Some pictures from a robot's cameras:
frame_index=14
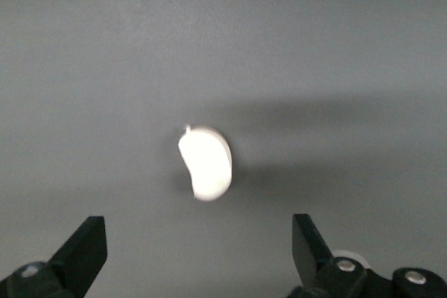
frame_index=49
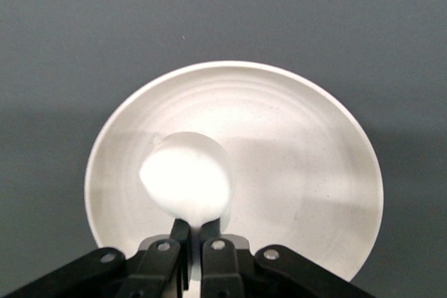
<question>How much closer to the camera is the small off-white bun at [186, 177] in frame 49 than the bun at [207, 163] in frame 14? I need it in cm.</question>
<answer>15.2 cm</answer>
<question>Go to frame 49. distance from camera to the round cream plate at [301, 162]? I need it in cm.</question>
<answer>~23.2 cm</answer>
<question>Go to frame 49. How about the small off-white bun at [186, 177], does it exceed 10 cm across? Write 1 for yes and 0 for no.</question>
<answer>0</answer>
